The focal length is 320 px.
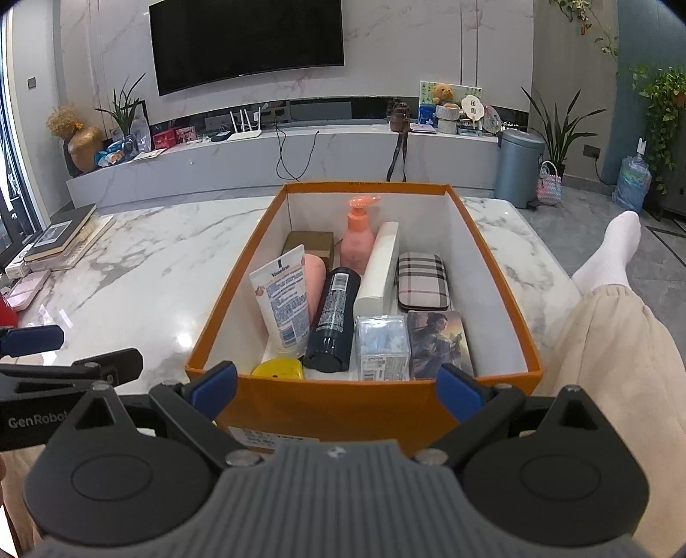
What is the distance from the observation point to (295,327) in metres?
0.297

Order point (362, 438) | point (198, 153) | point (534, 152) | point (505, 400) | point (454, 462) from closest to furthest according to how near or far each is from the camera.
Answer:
1. point (454, 462)
2. point (505, 400)
3. point (362, 438)
4. point (534, 152)
5. point (198, 153)

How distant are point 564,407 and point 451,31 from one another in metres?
2.060

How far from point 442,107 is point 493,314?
5.707 ft

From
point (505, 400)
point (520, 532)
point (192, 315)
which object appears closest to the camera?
point (520, 532)

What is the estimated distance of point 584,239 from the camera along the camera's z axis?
128.0cm

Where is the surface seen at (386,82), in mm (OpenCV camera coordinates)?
(289, -1210, 1591)

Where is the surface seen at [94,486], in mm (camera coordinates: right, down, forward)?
(-45, 37, 38)

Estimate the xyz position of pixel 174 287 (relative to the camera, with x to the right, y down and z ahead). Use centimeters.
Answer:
(-23.6, -0.2, 42.7)

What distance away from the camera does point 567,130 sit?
4.611ft

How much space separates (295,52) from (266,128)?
52.2cm

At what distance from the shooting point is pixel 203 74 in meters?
1.511

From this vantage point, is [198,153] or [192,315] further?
[198,153]

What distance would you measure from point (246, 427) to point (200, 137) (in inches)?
85.89

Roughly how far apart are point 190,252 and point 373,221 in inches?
12.10

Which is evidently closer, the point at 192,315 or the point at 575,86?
the point at 192,315

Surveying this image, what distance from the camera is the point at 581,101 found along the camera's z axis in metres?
1.378

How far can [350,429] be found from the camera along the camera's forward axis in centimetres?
19.3

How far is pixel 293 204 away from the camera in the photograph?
41.1 cm

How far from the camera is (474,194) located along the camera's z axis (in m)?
1.644

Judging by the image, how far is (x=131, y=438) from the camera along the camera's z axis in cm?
5.4

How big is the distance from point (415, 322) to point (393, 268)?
3.02 inches

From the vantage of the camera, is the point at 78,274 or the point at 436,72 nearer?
the point at 78,274
